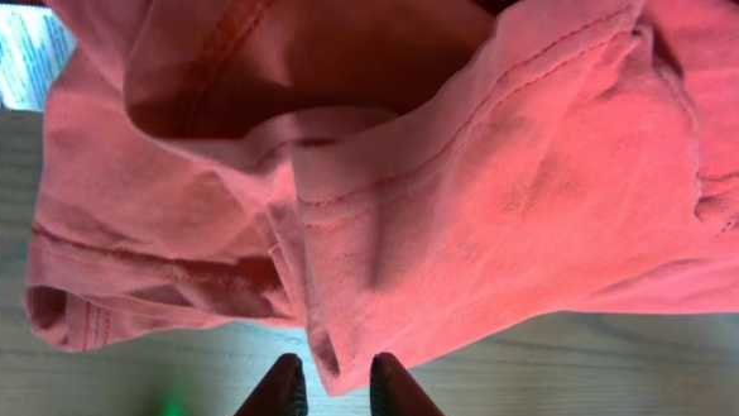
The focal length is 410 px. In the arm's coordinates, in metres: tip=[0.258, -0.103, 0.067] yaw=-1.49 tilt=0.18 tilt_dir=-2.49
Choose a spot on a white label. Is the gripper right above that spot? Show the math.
White label: pixel (24, 43)
Going straight down, the gripper lands at: (317, 199)
Gap right in the picture ≈ -0.085 m
Gap up in the picture ≈ 0.058 m
Picture right, in the arm's axes = (cos(yaw), sin(yaw)) = (cos(-1.49), sin(-1.49)) = (0.081, -0.997)
Picture up, in the arm's axes = (-sin(yaw), cos(yaw)) = (0.997, 0.081)
Move = gap right × picture right + gap up × picture up = -0.085 × (0.081, -0.997) + 0.058 × (0.997, 0.081) = (0.051, 0.089) m
Goal = tip + move = (0.258, -0.103) + (0.051, 0.089) = (0.309, -0.014) m
Length of the move = √(0.051² + 0.089²) = 0.103 m
Lined up (within 0.02 m)? 0.103 ≥ 0.02, so no
